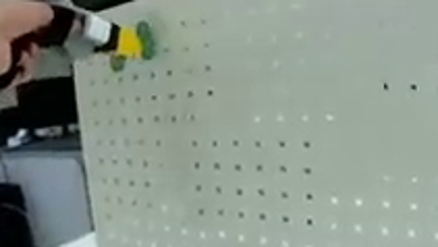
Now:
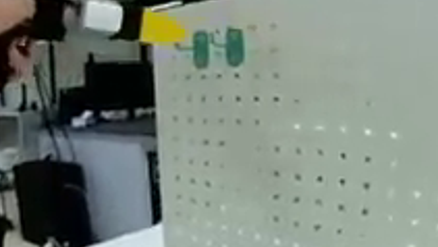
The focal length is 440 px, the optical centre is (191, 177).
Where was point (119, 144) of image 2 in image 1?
[54, 160]
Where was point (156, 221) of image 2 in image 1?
[92, 229]
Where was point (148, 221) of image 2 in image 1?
[85, 230]
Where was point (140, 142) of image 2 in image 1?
[75, 156]
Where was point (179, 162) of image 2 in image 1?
[104, 166]
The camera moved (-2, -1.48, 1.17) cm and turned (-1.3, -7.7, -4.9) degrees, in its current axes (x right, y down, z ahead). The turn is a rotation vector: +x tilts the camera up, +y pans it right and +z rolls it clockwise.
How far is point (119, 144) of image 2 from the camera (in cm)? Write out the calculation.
Match in image 1: (54, 160)
Lens distortion: too large to triangulate
Depth by eye ≈ 250.1 cm
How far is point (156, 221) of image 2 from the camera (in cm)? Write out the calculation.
Match in image 1: (92, 229)
Lens distortion: small
With the camera's turn undone = (92, 229) rotated by (1.3, 7.7, 4.9) degrees = (149, 212)
Disparity in y = 212 - 221 = -9 px, too small to triangulate
Depth by eye ≈ 249.3 cm
